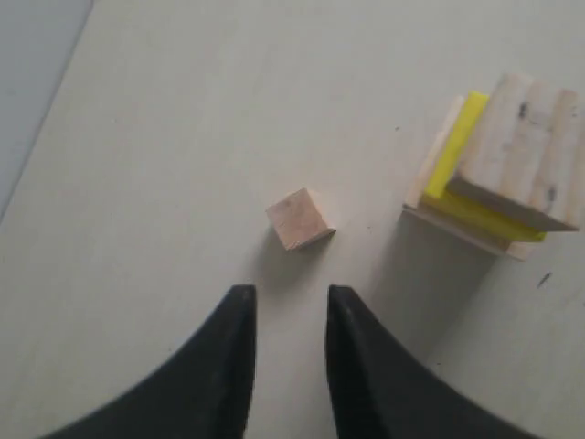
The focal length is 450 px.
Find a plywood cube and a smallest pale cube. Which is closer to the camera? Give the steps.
Plywood cube: at (521, 166), depth ≈ 18.0 cm
Smallest pale cube: at (299, 224), depth ≈ 35.1 cm
Depths: 18.0 < 35.1
Closer to the camera: plywood cube
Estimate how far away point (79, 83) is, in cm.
45.9
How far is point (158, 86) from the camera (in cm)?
43.7
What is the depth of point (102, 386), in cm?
42.0
